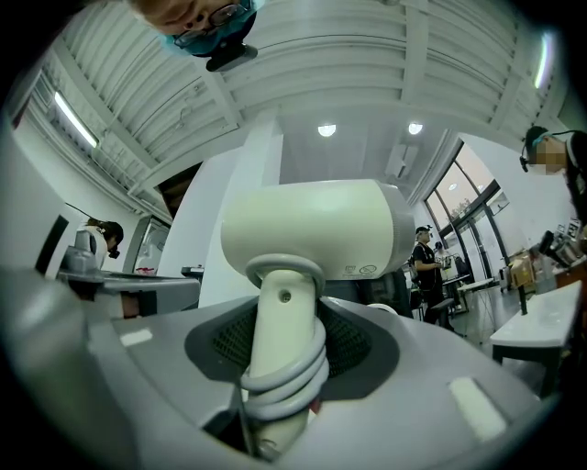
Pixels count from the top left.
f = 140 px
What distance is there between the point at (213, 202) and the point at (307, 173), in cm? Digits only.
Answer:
454
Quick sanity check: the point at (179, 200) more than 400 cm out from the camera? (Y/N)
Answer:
N
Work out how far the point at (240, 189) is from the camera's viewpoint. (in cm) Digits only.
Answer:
68
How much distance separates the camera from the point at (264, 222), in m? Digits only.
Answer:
0.09
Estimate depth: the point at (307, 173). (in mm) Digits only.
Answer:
5064
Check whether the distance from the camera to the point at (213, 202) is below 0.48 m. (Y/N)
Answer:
N
